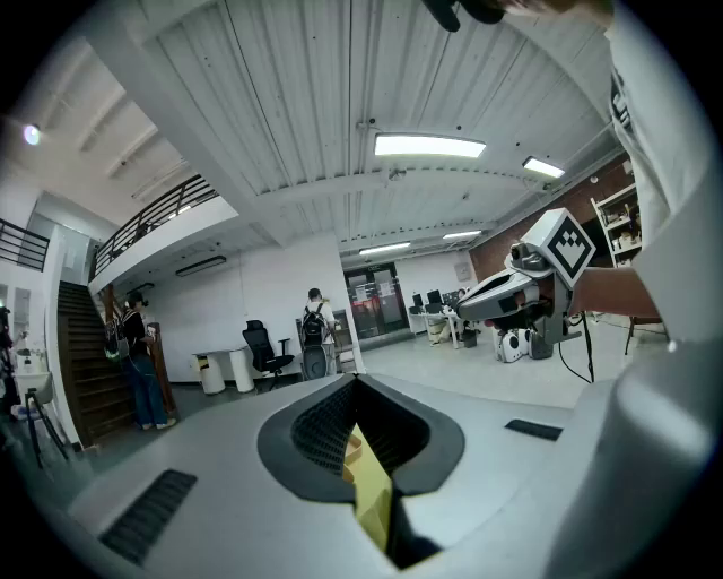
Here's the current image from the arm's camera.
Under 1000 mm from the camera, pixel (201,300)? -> No
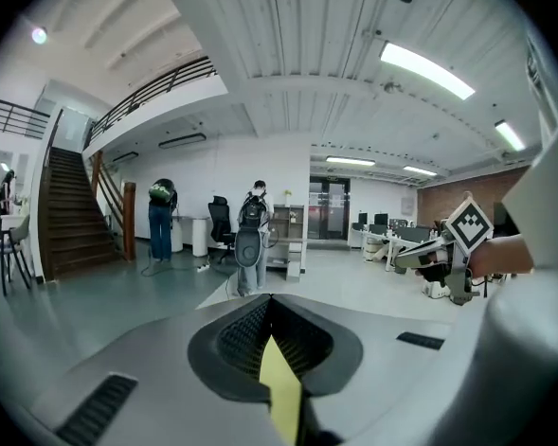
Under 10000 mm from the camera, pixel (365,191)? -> Yes
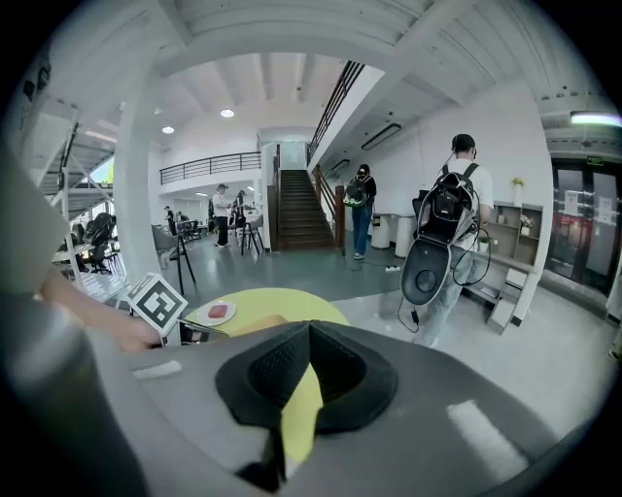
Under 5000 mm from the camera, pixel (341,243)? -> Yes
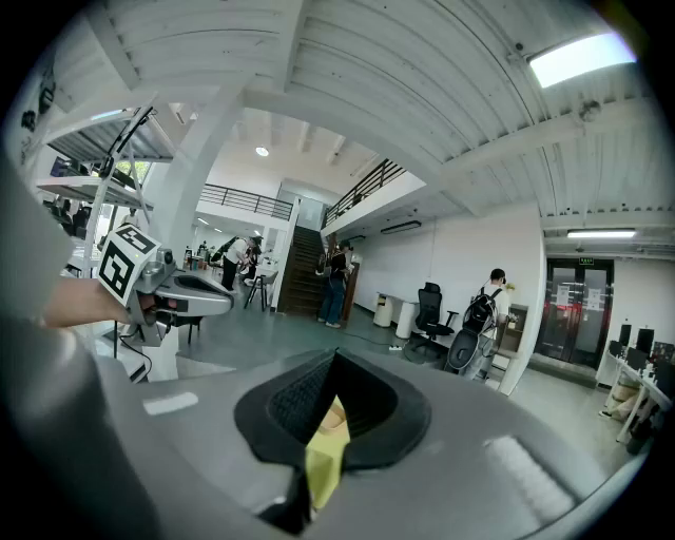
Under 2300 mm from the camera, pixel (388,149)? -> Yes
